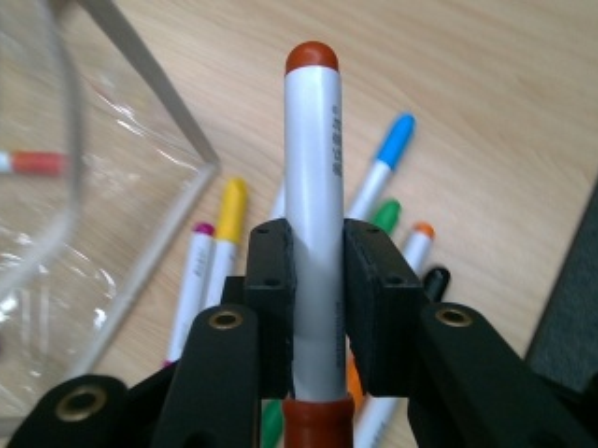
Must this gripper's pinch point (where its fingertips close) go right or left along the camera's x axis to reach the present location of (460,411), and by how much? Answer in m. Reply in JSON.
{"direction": "right", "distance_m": 0.019}

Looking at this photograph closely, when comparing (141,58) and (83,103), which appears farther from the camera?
(83,103)

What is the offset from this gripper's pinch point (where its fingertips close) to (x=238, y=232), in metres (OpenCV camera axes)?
(-0.044, -0.001, 0.154)

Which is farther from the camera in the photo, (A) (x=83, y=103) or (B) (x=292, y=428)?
(A) (x=83, y=103)

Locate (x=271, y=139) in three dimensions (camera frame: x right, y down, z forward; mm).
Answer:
(-21, -63, 301)

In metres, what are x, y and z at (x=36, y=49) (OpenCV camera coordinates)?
(-0.219, -0.145, 0.325)

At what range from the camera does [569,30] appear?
34.1 cm

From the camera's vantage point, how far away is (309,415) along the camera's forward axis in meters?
0.093

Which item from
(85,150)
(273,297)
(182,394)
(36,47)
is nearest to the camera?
(182,394)

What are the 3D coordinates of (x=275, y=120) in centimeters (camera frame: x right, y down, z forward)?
(-1.8, -7.8, 30.7)

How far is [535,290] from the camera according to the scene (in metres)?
0.269

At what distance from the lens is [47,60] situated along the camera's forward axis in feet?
1.055

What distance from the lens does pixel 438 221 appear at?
28.3cm

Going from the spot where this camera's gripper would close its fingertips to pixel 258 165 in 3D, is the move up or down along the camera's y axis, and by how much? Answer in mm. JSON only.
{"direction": "up", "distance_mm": 49}

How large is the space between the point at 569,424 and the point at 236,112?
0.957 ft

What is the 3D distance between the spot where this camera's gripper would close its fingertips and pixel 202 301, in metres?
0.158

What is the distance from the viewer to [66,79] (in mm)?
316

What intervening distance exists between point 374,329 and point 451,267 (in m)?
0.213

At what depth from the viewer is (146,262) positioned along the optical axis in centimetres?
26.2

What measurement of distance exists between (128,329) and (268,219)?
0.378 ft

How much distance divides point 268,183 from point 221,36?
0.461 ft

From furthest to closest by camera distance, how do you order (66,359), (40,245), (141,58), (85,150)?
(85,150)
(40,245)
(66,359)
(141,58)

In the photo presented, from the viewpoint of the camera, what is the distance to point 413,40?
1.099 feet

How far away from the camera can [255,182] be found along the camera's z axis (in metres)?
0.290

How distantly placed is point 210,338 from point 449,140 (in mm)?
281

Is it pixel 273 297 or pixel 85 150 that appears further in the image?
pixel 85 150
